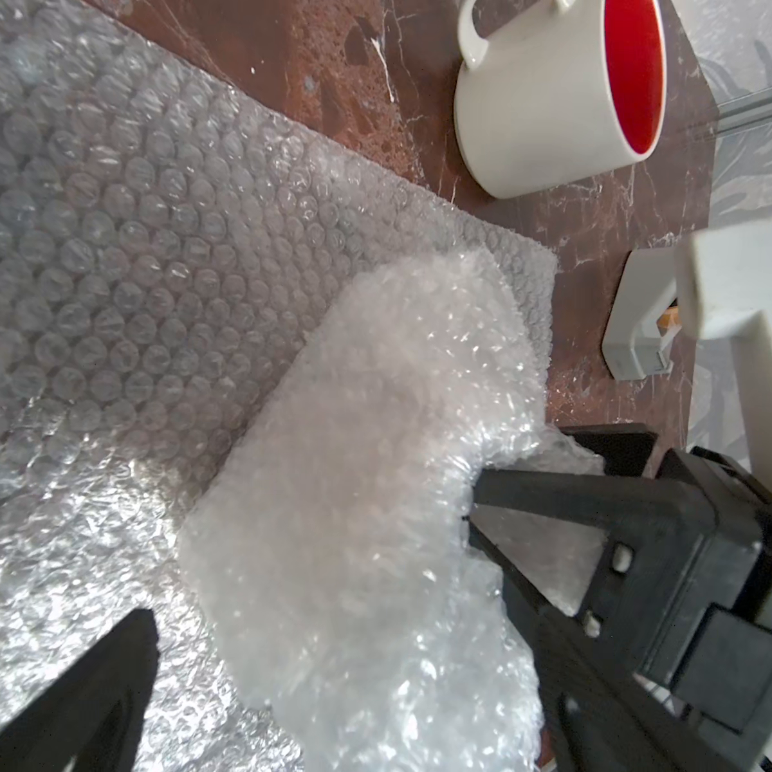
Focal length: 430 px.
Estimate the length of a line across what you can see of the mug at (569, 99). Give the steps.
Physical size ≈ 11.2 cm
Edges: (455, 99), (665, 99)
Size in the image = 665 − 455 = 210 px
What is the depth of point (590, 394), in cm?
38.2
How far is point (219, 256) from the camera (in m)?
0.167
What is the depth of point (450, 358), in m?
0.125
